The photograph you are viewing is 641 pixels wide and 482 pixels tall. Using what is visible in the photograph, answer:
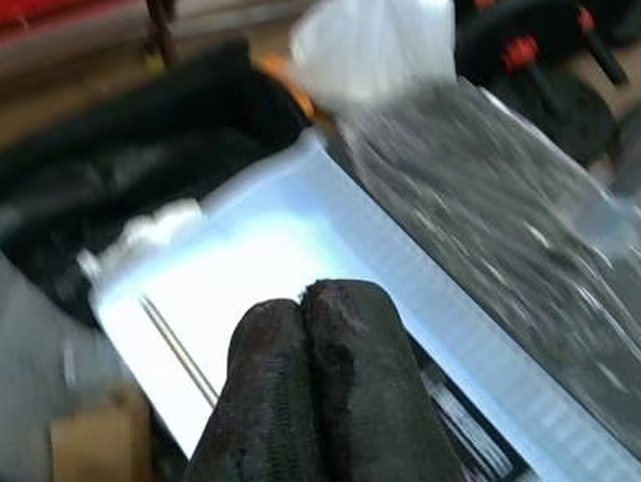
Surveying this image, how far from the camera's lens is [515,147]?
0.341 m

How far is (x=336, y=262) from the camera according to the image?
32.3cm

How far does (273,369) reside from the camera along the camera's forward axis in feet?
0.251

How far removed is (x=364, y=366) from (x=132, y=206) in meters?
0.589

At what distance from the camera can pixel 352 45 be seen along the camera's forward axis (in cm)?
96.1

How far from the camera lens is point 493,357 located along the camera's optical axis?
296 mm

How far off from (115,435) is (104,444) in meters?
0.014

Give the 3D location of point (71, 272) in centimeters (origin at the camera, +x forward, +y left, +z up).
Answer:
(62.4, 23.7, -2.9)

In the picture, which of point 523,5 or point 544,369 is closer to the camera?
point 544,369

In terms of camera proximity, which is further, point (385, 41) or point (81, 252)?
point (385, 41)

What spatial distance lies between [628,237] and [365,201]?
4.67 inches

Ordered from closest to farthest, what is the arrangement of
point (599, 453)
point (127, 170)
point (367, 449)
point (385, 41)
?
point (367, 449) → point (599, 453) → point (127, 170) → point (385, 41)

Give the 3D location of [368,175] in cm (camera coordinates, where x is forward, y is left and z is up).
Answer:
(32.9, -2.3, 3.3)

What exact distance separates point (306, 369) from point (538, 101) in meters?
1.021

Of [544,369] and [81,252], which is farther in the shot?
[81,252]

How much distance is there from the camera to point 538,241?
0.312m

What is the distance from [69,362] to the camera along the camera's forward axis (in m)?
0.621

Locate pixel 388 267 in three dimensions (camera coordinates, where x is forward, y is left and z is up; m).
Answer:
(0.316, -0.031, -0.012)

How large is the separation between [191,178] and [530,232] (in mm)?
425

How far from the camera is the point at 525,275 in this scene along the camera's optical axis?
30.5cm

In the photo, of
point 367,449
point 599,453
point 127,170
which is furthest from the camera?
point 127,170

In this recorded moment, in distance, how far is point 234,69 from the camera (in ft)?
2.213

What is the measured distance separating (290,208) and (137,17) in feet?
2.103
